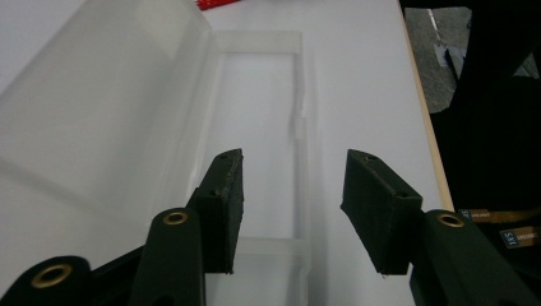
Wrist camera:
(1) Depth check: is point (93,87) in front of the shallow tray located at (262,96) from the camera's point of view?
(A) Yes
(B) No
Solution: A
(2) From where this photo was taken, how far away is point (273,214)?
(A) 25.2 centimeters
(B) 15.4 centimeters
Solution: B
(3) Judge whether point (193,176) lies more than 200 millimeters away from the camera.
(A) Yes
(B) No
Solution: B
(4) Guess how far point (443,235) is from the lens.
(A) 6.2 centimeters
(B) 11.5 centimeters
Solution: A
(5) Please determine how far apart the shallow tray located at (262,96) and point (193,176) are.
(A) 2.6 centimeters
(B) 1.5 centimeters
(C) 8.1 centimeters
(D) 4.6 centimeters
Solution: C
